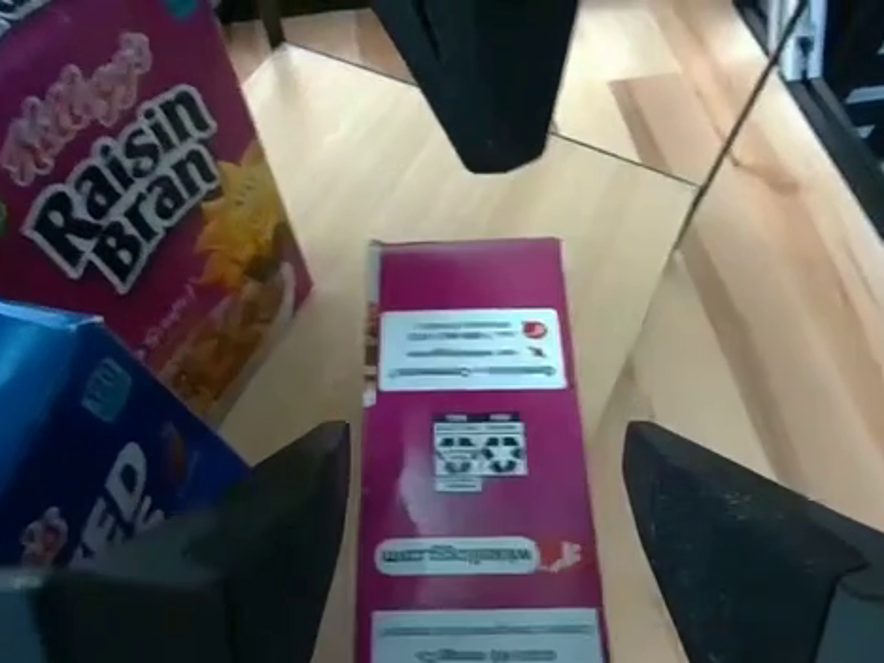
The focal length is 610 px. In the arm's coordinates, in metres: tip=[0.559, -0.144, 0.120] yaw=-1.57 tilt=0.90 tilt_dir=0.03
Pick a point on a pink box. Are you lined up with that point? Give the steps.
Pink box: at (476, 416)
Spot straight below the gripper: (495, 466)
Gap right in the image ≈ -0.003 m
Gap up in the image ≈ 0.010 m
Image right, in the arm's axes = (cos(yaw), sin(yaw)) = (cos(-1.57), sin(-1.57)) = (0.001, -1.000)
Image up, in the arm's axes = (-sin(yaw), cos(yaw)) = (1.000, 0.001)
Move = gap right × image right + gap up × image up = -0.003 × (0.001, -1.000) + 0.010 × (1.000, 0.001) = (0.010, 0.003) m
New position = tip + move = (0.559, -0.144) + (0.010, 0.003) = (0.569, -0.141) m
Length of the move = √(0.010² + 0.003²) = 0.010 m
Lined up (within 0.02 m)? 0.010 < 0.02, so yes
